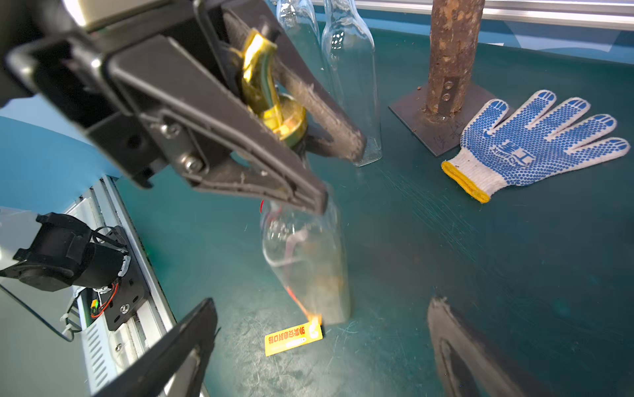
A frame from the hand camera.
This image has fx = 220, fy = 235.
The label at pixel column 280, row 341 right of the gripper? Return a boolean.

False

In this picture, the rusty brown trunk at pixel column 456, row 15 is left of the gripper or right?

Right

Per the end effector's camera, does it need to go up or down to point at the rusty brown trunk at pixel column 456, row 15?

Up

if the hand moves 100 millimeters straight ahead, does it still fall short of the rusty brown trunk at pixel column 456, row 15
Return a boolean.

True

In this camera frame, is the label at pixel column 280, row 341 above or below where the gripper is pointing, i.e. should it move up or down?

Down

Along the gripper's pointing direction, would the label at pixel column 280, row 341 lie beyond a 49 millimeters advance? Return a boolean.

True

